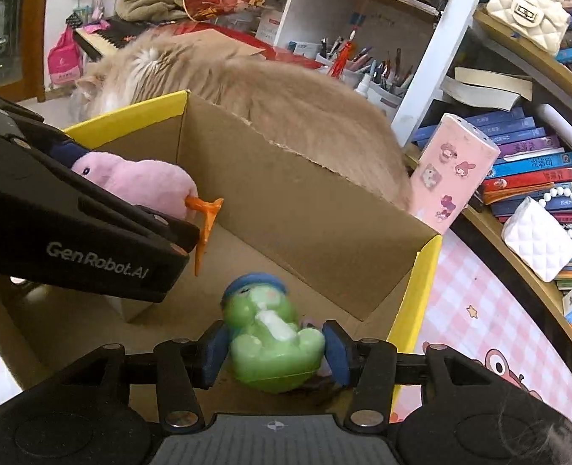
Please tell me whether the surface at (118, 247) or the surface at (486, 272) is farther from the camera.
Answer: surface at (486, 272)
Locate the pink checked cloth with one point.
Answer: (483, 322)
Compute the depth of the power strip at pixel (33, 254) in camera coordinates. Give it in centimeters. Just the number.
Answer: power strip not visible
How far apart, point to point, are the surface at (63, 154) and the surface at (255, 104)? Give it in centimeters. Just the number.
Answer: 25.7
